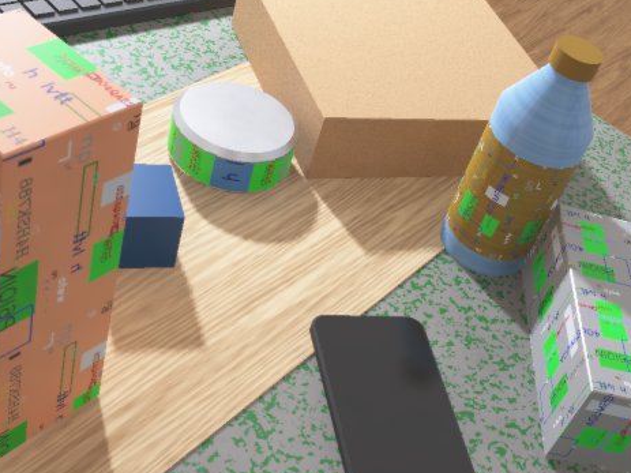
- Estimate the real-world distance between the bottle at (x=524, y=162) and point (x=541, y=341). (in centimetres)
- 11.3 centimetres
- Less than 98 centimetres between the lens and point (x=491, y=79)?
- Yes
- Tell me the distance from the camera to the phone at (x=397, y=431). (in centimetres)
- 52.0 centimetres
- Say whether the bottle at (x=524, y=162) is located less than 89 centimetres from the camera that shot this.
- Yes
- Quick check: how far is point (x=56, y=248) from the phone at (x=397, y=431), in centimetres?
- 22.0 centimetres
